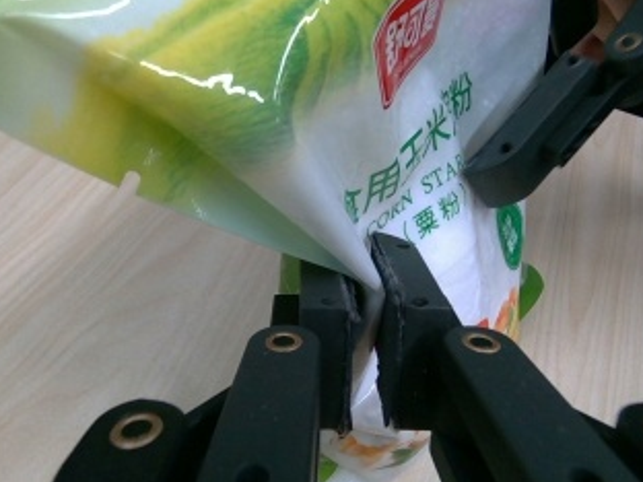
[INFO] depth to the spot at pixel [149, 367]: 175 mm
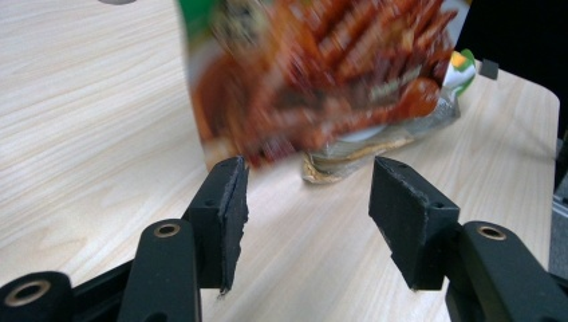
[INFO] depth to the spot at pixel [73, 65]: 268 mm
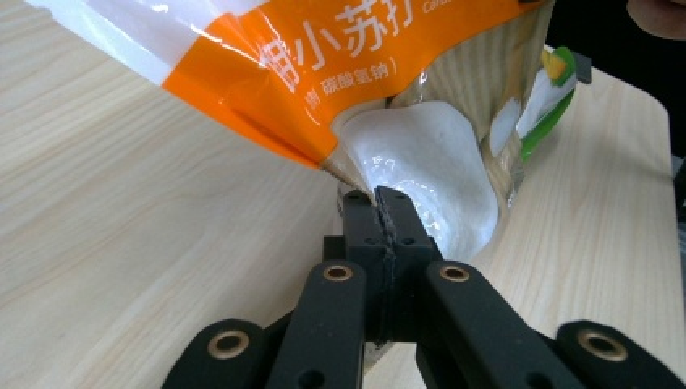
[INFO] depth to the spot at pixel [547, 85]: 211 mm
